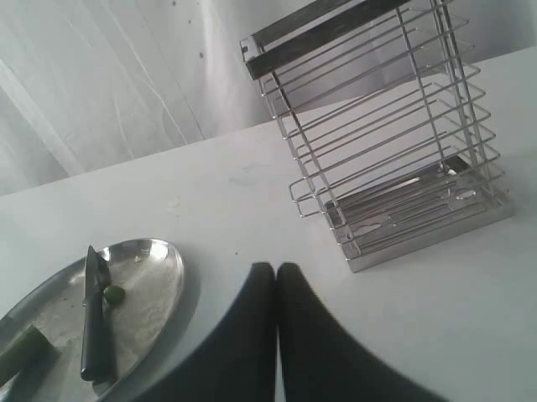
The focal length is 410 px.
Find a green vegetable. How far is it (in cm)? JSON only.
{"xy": [114, 293], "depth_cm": 48.7}
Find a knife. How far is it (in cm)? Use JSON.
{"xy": [97, 364], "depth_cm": 39.3}
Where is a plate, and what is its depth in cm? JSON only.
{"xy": [146, 265], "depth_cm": 52.7}
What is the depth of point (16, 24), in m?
0.878
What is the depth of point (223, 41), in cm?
82.2
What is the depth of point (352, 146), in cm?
61.8
